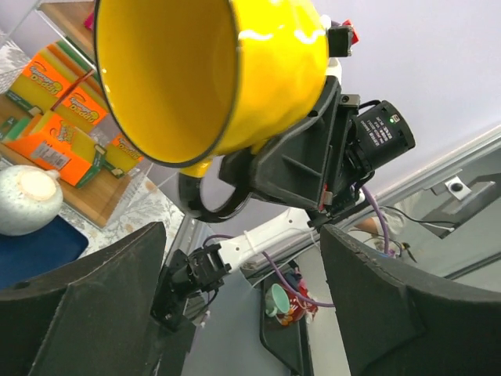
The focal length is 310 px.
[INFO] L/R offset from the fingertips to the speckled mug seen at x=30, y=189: 11.8 in left
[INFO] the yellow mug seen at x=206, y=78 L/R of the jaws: Left
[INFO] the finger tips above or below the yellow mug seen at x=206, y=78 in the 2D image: Below
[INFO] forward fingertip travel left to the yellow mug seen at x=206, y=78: 3.2 in
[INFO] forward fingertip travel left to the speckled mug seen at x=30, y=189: 7.4 in
